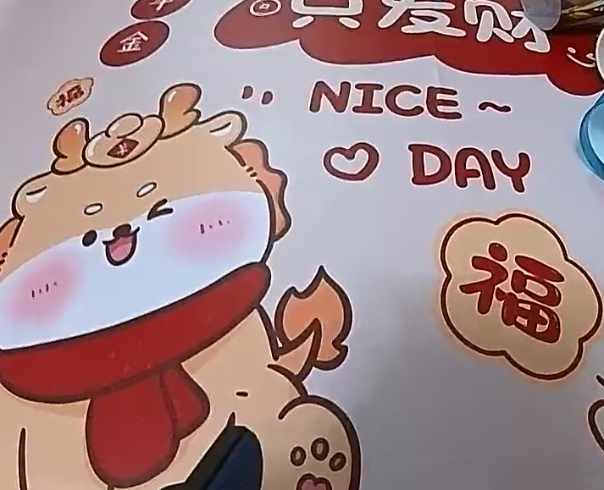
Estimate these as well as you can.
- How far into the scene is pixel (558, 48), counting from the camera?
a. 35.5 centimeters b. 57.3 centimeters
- a
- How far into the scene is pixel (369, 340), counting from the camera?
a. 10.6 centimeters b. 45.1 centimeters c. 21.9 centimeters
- c
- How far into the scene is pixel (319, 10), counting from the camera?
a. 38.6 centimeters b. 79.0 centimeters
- a
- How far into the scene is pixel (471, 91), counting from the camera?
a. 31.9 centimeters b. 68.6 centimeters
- a
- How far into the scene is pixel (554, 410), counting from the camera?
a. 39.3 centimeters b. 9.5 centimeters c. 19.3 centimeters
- c
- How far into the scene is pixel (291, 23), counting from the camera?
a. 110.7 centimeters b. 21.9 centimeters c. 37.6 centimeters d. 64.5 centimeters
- c
